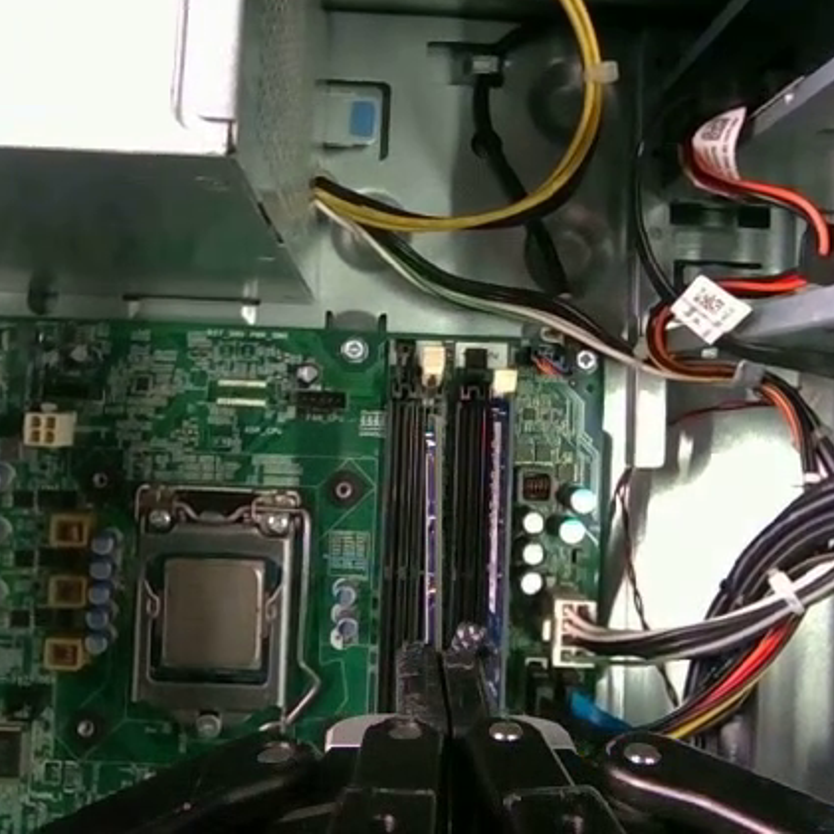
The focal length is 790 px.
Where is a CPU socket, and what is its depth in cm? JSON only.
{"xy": [220, 571], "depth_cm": 23.5}
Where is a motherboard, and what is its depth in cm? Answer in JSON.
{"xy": [127, 547], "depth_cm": 23.9}
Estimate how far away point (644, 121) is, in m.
0.259
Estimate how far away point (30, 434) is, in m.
0.236
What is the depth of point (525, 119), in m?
0.262
